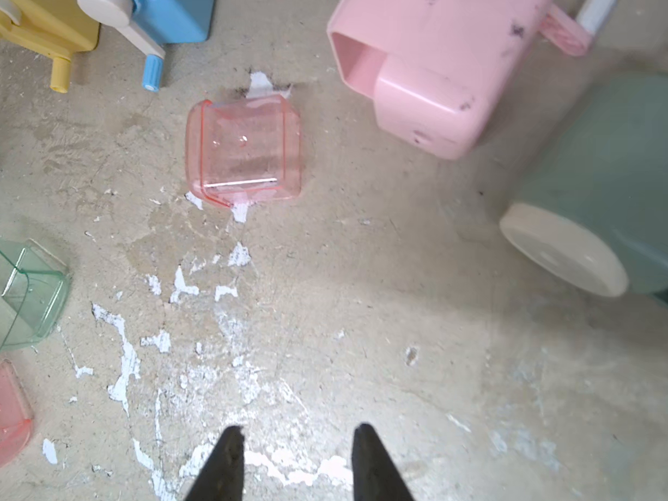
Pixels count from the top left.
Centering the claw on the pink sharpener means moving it 56 millimetres right and 89 millimetres up.
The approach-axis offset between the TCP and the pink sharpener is 103 millimetres.
